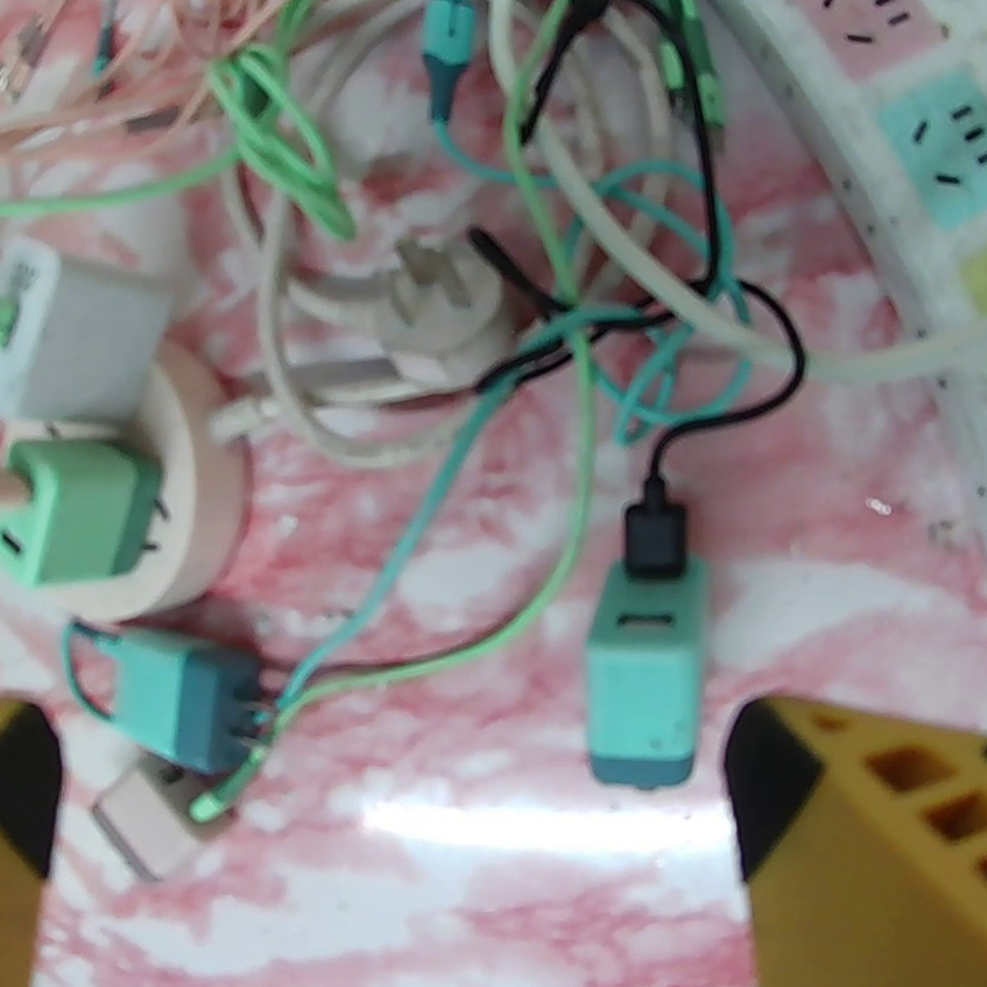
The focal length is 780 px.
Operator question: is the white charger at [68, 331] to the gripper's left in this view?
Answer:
yes
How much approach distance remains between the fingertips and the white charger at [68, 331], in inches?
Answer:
~5.1 in
